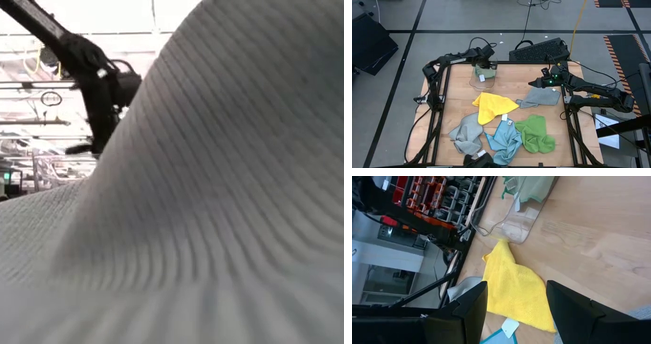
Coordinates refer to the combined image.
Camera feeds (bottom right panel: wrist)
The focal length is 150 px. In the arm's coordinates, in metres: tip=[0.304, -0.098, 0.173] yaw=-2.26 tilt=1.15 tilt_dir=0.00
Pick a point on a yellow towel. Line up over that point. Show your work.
Yellow towel: pixel (515, 288)
Spot straight below the gripper: (618, 305)
Offset right in the image ≈ -0.188 m
Offset up in the image ≈ 0.060 m
Image right, in the arm's axes = (cos(yaw), sin(yaw)) = (cos(-2.26), sin(-2.26)) = (-0.636, -0.772)
Image up, in the arm's axes = (-sin(yaw), cos(yaw)) = (0.772, -0.636)
Move = offset right × image right + offset up × image up = -0.188 × (-0.636, -0.772) + 0.060 × (0.772, -0.636) = (0.166, 0.107) m
New position = tip + move = (0.304, -0.098) + (0.166, 0.107) = (0.470, 0.009) m
Distance to move = √(0.166² + 0.107²) = 0.197 m
Lined up before the move (within 0.02 m)? 0.197 ≥ 0.02, so no
